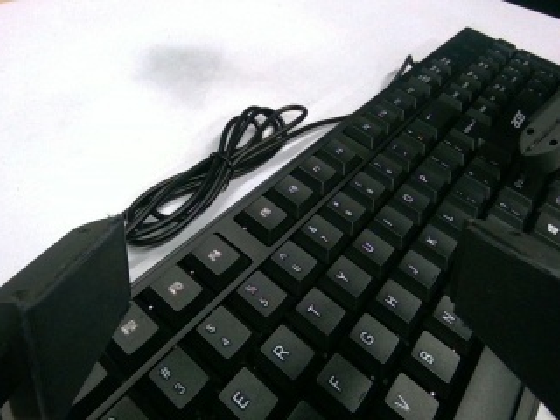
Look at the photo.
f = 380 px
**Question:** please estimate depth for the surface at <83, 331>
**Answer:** 0.072 m

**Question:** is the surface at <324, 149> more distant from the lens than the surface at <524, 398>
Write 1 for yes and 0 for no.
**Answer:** 1

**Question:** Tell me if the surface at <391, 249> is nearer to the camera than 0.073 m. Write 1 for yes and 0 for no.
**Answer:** 0

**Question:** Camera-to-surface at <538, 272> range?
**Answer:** 0.072 m

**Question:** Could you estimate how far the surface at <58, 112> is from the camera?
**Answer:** 0.209 m

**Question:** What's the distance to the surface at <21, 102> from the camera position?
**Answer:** 0.210 m

